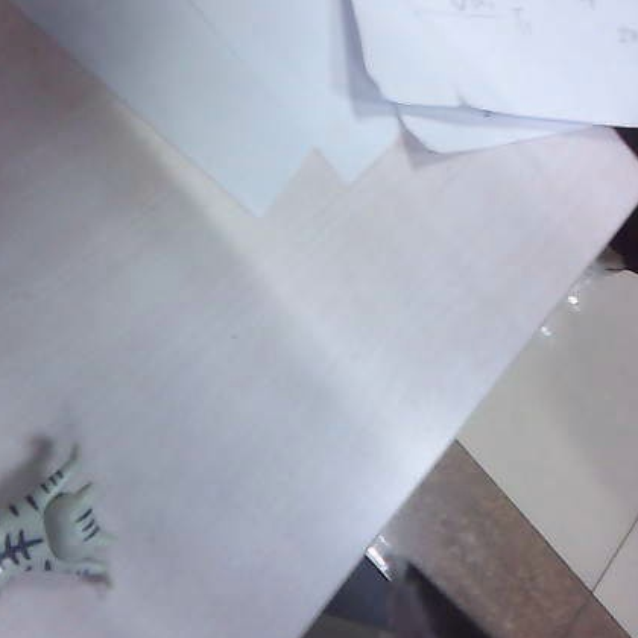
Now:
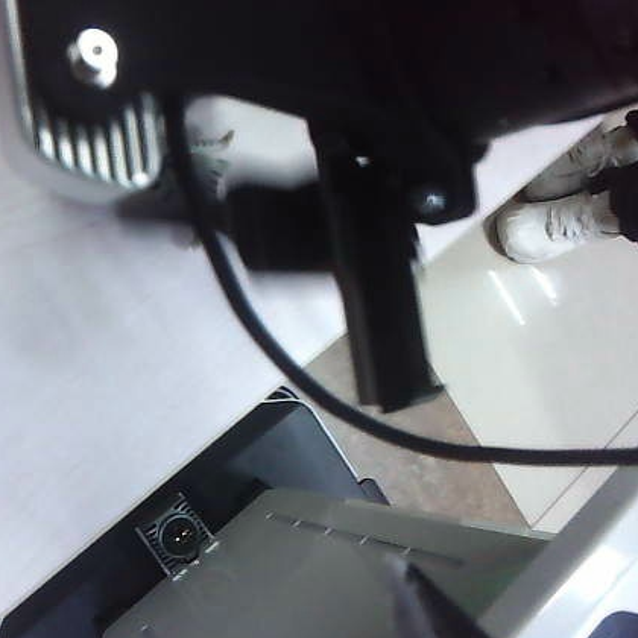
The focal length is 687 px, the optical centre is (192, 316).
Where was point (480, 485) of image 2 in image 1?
[529, 555]
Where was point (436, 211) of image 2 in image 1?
moved
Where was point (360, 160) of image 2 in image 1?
moved
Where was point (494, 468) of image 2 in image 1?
[540, 534]
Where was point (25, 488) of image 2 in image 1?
out of view
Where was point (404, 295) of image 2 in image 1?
moved
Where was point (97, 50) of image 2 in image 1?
moved
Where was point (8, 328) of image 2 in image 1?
out of view
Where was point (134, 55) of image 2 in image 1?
moved
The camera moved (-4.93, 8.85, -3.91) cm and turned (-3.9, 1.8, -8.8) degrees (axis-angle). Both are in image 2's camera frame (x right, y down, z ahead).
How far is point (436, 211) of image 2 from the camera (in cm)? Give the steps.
Same point in image 1: it moved, so can't triangulate
Depth ≈ 16.4 cm
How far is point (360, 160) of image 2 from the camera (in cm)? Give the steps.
Same point in image 1: it moved, so can't triangulate
Depth ≈ 16.1 cm
